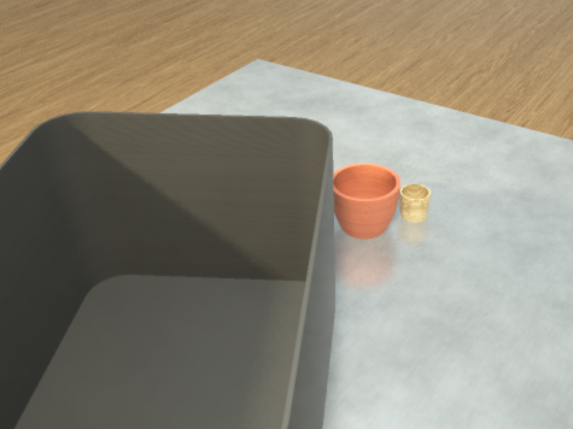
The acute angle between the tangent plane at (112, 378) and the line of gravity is 90°.
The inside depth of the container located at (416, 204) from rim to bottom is 2.4 centimeters.
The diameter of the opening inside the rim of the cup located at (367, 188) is 6.7 centimeters.
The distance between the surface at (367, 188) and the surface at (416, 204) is 6.0 centimeters.
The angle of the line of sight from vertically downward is 55°.
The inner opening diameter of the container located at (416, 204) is 3.0 centimeters.
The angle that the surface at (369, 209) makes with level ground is 87°.
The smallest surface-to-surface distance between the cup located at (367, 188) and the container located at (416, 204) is 0.8 centimeters.
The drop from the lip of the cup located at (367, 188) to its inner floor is 5.0 centimeters.
